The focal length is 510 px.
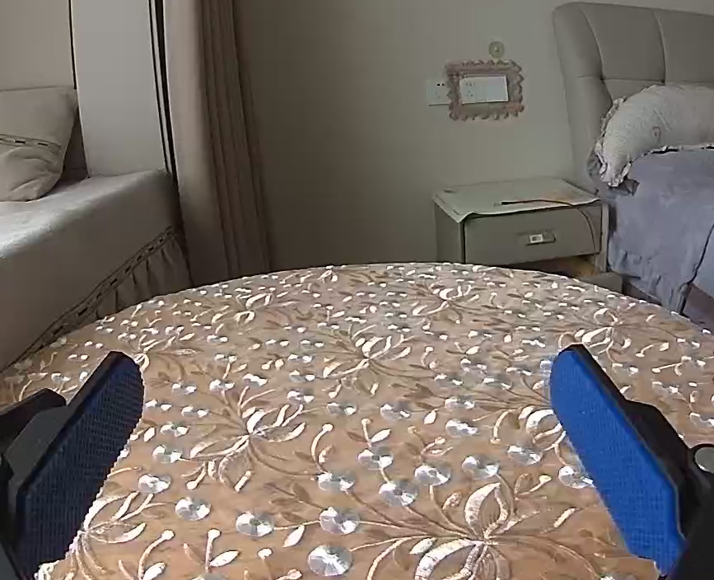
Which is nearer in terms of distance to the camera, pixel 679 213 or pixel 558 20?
pixel 679 213

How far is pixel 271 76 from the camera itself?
59.83 inches

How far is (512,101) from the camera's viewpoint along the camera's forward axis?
1597 millimetres

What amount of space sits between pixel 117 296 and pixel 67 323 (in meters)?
0.19

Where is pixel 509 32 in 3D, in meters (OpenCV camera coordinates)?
(0.527, -0.857, 1.509)

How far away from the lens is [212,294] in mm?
682

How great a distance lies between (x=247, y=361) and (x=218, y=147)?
80.9 centimetres

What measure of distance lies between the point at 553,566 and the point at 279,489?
0.19 meters

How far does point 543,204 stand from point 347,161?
0.66m

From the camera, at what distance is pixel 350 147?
1627mm

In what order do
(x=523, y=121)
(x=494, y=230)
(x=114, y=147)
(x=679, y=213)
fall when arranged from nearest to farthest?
1. (x=679, y=213)
2. (x=114, y=147)
3. (x=494, y=230)
4. (x=523, y=121)

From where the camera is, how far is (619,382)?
1.297ft

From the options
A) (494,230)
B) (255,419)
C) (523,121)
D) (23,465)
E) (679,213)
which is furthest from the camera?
(523,121)

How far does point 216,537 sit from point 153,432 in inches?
5.44

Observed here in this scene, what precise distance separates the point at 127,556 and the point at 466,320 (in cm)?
41.2

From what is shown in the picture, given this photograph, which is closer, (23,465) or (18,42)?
(23,465)

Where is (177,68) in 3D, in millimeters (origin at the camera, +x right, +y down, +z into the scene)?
(-423, -507, 1053)

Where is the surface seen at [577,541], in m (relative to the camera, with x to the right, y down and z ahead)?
(0.130, 0.154, 0.256)

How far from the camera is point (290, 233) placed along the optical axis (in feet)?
5.62

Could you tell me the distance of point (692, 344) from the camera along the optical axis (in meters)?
0.42

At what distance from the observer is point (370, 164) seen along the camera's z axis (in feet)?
5.42

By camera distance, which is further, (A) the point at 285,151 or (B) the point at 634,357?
(A) the point at 285,151

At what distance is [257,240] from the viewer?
1424 millimetres
